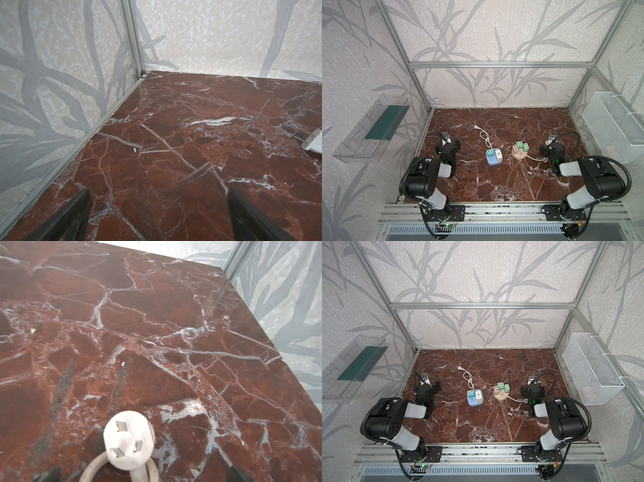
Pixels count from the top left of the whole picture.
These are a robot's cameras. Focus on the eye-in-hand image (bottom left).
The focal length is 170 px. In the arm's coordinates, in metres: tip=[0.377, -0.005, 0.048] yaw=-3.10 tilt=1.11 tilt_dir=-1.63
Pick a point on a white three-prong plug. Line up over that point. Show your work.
White three-prong plug: at (128, 441)
Going straight down, the gripper lands at: (132, 480)
Gap right in the image ≈ -0.006 m
Gap up in the image ≈ 0.019 m
Image right, in the arm's axes = (cos(yaw), sin(yaw)) = (cos(-3.10), sin(-3.10)) = (-0.999, -0.042)
Image up, in the arm's axes = (-sin(yaw), cos(yaw)) = (0.042, -0.999)
Move = gap right × image right + gap up × image up = -0.006 × (-0.999, -0.042) + 0.019 × (0.042, -0.999) = (0.007, -0.019) m
Target = tip + move = (0.377, -0.005) + (0.007, -0.019) = (0.384, -0.024) m
Distance to move = √(0.007² + (-0.019)²) = 0.02025 m
Lined up to begin with (within 0.02 m)? 0.02025 ≥ 0.02, so no
